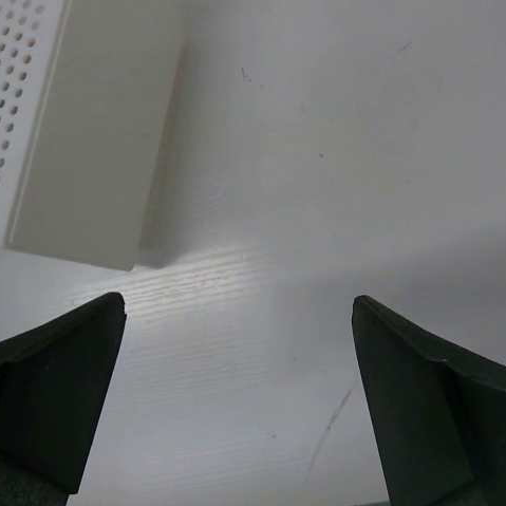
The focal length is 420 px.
The white box located at (33, 115) sideways from the fingers: how far, in cm? Number only. Positive means left.
=> 10.2
What's the camera's distance to the white box located at (33, 115), in cm? Number only.
=> 20.2
